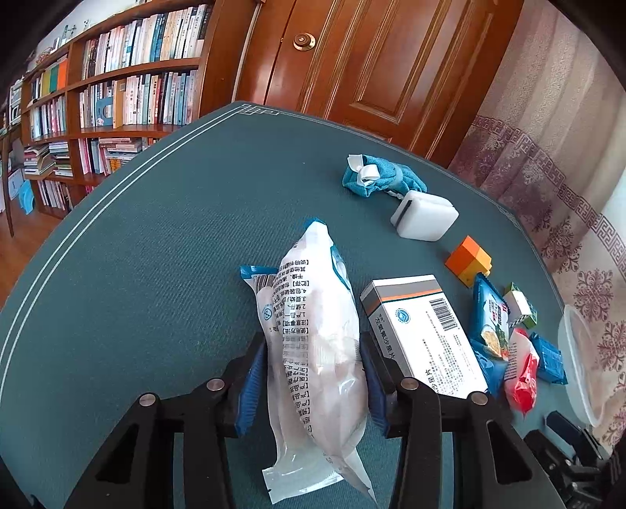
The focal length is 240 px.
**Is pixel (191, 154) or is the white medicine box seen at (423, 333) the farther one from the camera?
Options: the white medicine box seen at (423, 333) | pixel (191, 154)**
pixel (191, 154)

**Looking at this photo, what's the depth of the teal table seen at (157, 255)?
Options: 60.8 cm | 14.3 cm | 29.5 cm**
14.3 cm

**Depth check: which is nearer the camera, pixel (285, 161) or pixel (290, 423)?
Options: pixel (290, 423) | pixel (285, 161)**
pixel (290, 423)

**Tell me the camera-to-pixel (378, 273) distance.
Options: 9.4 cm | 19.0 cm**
19.0 cm

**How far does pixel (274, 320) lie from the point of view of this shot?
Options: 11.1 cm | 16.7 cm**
11.1 cm

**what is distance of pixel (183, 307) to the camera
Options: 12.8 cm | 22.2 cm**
12.8 cm

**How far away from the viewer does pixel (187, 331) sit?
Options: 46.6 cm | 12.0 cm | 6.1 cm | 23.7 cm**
12.0 cm

